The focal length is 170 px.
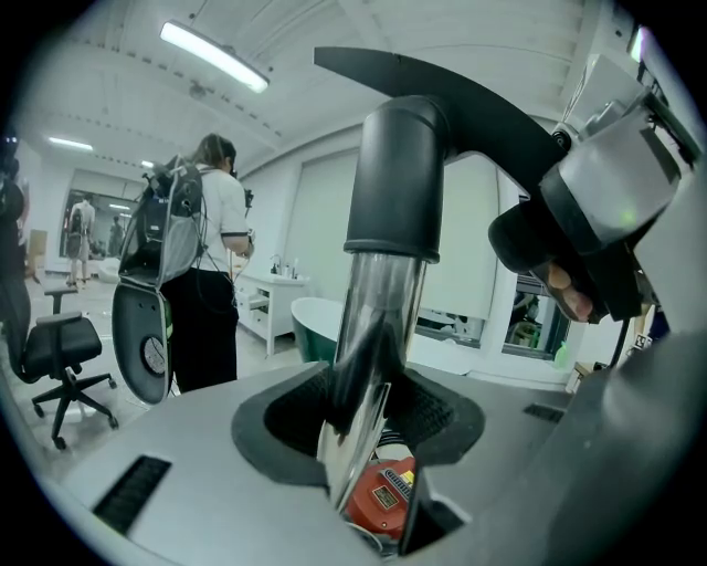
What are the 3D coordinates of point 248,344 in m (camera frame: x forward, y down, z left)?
(1.565, 0.693, 1.176)

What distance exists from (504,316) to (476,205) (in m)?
1.004

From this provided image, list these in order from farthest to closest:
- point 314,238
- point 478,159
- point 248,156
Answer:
point 248,156 → point 314,238 → point 478,159

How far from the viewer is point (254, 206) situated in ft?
8.420

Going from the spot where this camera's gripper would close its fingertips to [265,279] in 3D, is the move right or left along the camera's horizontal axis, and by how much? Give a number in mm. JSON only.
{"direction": "left", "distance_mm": 883}

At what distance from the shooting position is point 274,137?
6.391 ft

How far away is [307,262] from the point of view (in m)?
2.118

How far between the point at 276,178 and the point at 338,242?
67.74 inches

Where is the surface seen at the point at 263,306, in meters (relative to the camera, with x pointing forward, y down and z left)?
(1.516, 0.259, 0.917)

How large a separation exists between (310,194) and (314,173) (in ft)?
1.186

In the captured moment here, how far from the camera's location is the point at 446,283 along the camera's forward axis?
4.560 ft

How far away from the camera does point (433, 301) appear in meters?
1.439

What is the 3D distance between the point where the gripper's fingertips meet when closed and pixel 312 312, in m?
1.246

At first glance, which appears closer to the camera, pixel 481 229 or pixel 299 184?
pixel 481 229

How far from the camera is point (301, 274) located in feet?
7.071

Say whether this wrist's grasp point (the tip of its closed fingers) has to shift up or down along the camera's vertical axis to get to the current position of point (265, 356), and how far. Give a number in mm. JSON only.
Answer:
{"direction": "down", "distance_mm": 698}

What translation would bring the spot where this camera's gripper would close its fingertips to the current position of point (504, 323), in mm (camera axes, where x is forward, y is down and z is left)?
(897, 273, -1119)

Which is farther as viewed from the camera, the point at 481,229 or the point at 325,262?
the point at 325,262

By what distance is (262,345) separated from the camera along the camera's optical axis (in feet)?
5.349

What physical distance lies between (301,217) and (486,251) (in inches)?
89.10

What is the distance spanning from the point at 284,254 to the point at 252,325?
1.126m

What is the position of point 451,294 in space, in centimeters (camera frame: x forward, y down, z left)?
(136.9, 12.5, -84.6)

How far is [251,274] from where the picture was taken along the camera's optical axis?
162.9cm

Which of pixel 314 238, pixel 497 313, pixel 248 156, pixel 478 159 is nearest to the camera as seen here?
pixel 497 313

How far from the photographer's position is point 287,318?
5.447 feet

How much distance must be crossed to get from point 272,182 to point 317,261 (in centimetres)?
172.0

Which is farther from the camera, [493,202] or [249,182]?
[249,182]
